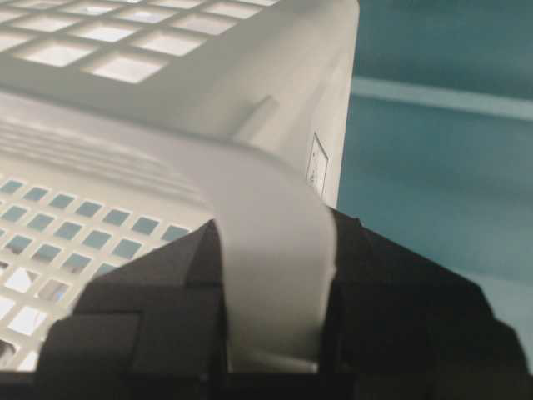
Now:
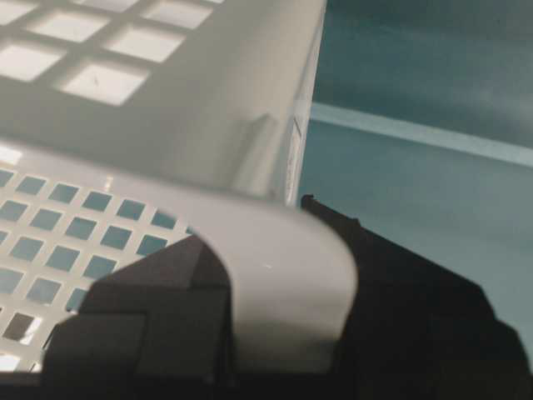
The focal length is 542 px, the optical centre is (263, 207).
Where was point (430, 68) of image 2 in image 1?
[489, 38]
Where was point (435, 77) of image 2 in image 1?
[495, 46]
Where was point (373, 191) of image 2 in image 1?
[446, 168]
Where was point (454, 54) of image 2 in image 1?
[510, 22]
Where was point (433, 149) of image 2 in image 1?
[500, 120]
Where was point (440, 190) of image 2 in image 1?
[511, 163]
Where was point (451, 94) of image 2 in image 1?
[512, 62]
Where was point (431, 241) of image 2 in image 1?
[509, 218]
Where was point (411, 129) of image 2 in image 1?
[477, 101]
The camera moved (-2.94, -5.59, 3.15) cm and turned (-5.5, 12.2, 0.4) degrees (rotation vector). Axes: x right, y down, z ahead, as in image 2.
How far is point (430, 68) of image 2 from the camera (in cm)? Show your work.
In image 1: (489, 38)
Lens distortion: small
With the camera's turn undone = (489, 38) rotated by (5.5, -12.2, -0.4) degrees = (367, -10)
Parallax in y = -10 - 68 = -78 px
Pixels from centre = -10 - 207 = -217 px
Depth = (focal length × move down - pixels from centre × move ahead) / parallax = (542 × (-5.59) - (-217) × 3.15) / (-78) = (-3029.78 - (-683.55)) / (-78) = -2346.23 / (-78) = 30.1 cm
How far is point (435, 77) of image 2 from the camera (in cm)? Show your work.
In image 1: (495, 46)
Lens distortion: small
With the camera's turn undone = (495, 46) rotated by (5.5, -12.2, -0.4) degrees = (372, -1)
Parallax in y = -1 - 77 = -78 px
Pixels from centre = -1 - 207 = -208 px
Depth = (focal length × move down - pixels from centre × move ahead) / parallax = (542 × (-5.59) - (-208) × 3.15) / (-78) = (-3029.78 - (-655.2)) / (-78) = -2374.58 / (-78) = 30.4 cm
